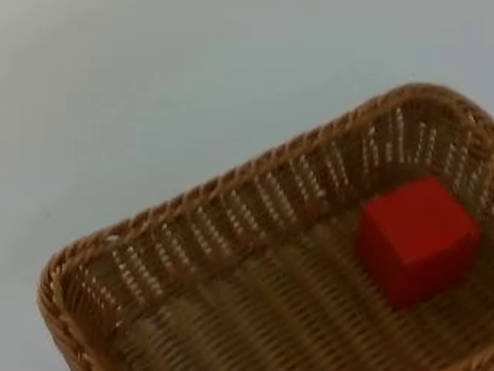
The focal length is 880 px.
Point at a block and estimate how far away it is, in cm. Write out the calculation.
Pixel: (417, 241)
Edge pixels: (364, 266), (469, 214)
Span in the image = sqrt((469 - 364)^2 + (266 - 214)^2) = 117 px
True span: about 7.0 cm
Depth = focal length * true span / span in the image = 880 * 7.0 / 117 = 52.6 cm
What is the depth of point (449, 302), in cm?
53.1
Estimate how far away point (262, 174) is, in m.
0.528
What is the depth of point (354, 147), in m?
0.557
